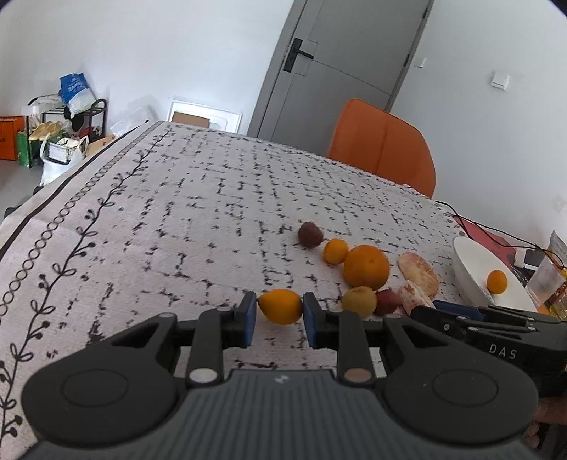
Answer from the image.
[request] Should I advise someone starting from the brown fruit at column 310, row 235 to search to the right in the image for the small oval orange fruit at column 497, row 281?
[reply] yes
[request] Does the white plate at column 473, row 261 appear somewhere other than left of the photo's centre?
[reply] yes
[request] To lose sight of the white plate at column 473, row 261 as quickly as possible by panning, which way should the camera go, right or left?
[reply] left
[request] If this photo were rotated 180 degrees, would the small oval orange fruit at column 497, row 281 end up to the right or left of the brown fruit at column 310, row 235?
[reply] left
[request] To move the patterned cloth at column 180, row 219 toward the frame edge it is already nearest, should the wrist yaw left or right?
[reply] right
